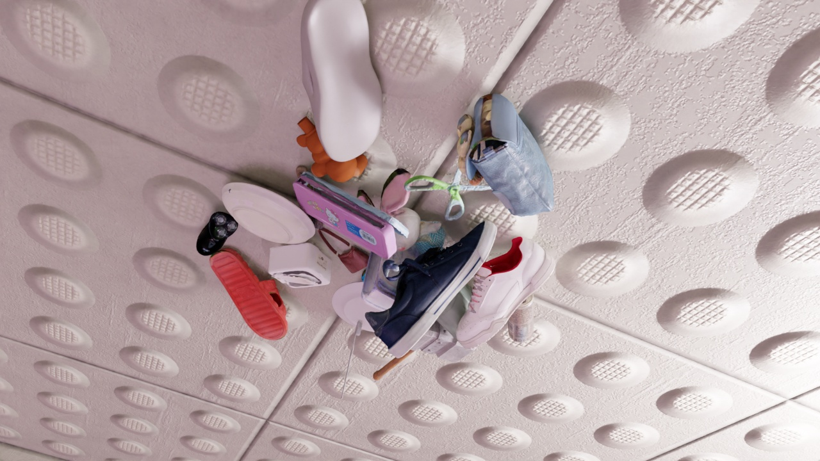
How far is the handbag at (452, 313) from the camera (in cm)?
117.3
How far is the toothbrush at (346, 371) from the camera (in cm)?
126.8
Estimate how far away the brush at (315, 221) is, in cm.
106.9
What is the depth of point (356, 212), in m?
0.935
